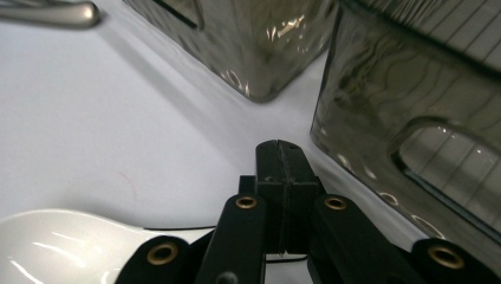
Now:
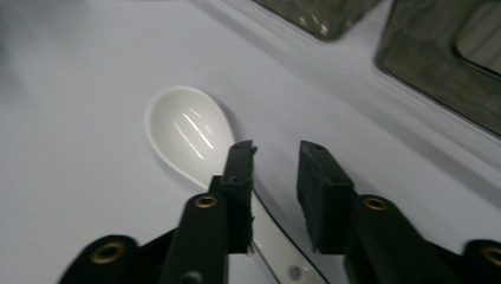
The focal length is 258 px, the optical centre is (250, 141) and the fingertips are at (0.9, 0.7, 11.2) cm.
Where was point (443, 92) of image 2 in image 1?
[385, 192]
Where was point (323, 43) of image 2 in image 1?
[253, 104]
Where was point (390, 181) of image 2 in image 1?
out of view
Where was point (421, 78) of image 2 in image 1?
[361, 170]
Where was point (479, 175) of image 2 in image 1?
out of view
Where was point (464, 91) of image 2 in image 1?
[402, 198]
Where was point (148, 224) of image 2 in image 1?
out of view
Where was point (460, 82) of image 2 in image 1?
[396, 186]
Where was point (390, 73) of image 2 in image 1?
[329, 155]
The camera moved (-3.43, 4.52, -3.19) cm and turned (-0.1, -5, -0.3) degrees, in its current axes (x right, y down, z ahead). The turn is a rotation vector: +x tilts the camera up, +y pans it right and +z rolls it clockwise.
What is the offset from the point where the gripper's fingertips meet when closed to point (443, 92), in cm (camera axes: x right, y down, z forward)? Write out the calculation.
Match in image 1: (385, 192)
Lens distortion: small
Without the rotation = (385, 192) rotated by (0.1, 5, 0.3) degrees = (415, 195)
Disparity in y = 195 − 92 = 103 px
Pixels from centre = 195 − 141 = 54 px
Depth = (focal length × move down − pixels from centre × move ahead) ÷ disparity = (258 × 4.52 − 54 × (-3.19)) ÷ 103 = (1166.16 − (-172.26)) ÷ 103 = 1338.42 ÷ 103 = 13.0 cm
Right of the camera ≈ 9.9 cm
Down from the camera ≈ -2.5 cm
From the fingertips = (right, down, depth) − fingertips = (9.9, -2.5, 13.0) − (0.9, 0.7, 11.2) = (9.0, -3.2, 1.8) cm
Would the fingertips close on that exact spot? no
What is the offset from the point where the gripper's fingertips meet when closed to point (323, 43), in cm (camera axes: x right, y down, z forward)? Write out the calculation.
Match in image 1: (253, 104)
Lens distortion: small
Without the rotation = (253, 104) rotated by (0.1, 5, 0.3) degrees = (276, 103)
Disparity in y = 103 − 43 = 60 px
Pixels from centre = 103 − 141 = -38 px
Depth = (focal length × move down − pixels from centre × move ahead) ÷ disparity = (258 × 4.52 − (-38) × (-3.19)) ÷ 60 = (1166.16 − 121.22) ÷ 60 = 1044.94 ÷ 60 = 17.4 cm
Right of the camera = (x − centre x) × depth ÷ focal length = (323 − 250) × 17.4 ÷ 258 = 4.9 cm
Down from the camera = (y − centre y) × depth ÷ focal length = (43 − 141) × 17.4 ÷ 258 = -6.6 cm
From the fingertips = (right, down, depth) − fingertips = (4.9, -6.6, 17.4) − (0.9, 0.7, 11.2) = (4.0, -7.3, 6.2) cm
Would the fingertips close on that exact spot? no
